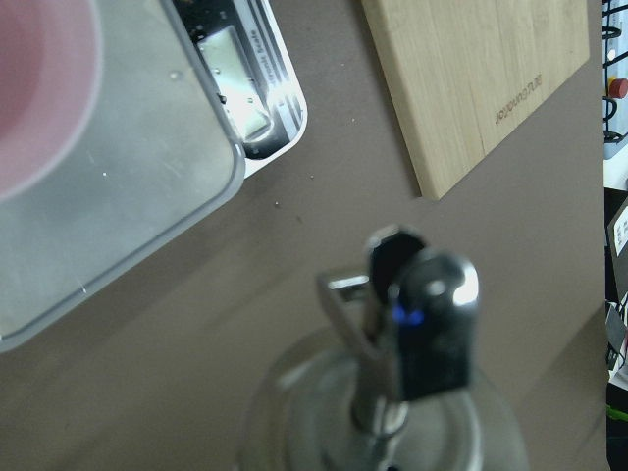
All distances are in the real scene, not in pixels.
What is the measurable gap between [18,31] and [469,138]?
0.308 m

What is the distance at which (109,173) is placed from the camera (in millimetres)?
193

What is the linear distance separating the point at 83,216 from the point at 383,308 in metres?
0.131

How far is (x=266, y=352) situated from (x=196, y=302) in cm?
7.2

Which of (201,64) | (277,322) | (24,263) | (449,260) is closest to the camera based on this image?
(449,260)

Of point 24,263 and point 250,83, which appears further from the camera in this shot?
point 250,83

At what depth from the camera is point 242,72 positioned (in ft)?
0.765

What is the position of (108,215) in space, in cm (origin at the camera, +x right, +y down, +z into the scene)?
(-9.0, -0.8, 19.7)

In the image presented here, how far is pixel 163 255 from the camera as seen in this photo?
0.257 metres

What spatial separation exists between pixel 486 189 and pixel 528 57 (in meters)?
0.118

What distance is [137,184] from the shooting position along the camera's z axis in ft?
0.660

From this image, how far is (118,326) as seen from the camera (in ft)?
0.827

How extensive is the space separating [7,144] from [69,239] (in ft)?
0.211

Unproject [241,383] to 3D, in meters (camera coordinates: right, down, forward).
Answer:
(-0.051, 0.104, 0.316)

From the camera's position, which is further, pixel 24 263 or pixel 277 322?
pixel 277 322

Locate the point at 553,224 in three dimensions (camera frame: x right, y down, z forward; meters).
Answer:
(0.278, -0.012, 0.529)

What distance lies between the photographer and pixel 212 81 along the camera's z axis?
0.225m

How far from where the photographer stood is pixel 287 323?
325mm

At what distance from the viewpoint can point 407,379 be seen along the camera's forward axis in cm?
14.9

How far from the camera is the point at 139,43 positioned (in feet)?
0.612

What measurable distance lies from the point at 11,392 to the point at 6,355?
0.021 m

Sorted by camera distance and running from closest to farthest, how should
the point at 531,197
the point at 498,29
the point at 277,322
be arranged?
the point at 277,322 < the point at 498,29 < the point at 531,197

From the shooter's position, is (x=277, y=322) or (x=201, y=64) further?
(x=277, y=322)
